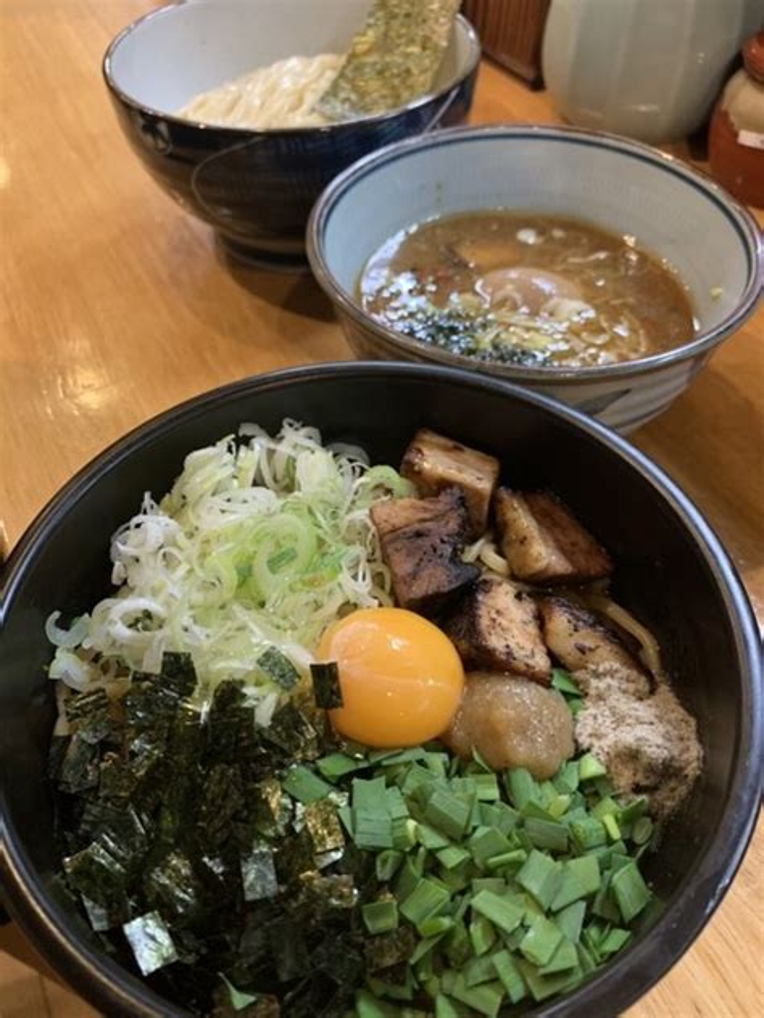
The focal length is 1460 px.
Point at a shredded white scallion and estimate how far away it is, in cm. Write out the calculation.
Position in the image: (239, 562)
Edges: (58, 678), (390, 469)
Span in pixels = √((390 - 58)² + (678 - 469)²) = 392 px
Physical span ≈ 10.3 cm
Depth = focal length · physical span / span in pixels = 1460 · 10.3 / 392 = 38.4 cm
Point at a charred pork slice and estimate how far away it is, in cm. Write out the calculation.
Position in the image: (424, 548)
Edges: (418, 498), (434, 612)
Span in pixels = √((434 - 418)² + (612 - 498)²) = 115 px
Physical span ≈ 3.0 cm
Depth = focal length · physical span / span in pixels = 1460 · 3.0 / 115 = 38.1 cm
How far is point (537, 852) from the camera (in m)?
0.337
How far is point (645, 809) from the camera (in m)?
0.350
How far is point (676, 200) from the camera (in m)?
0.483
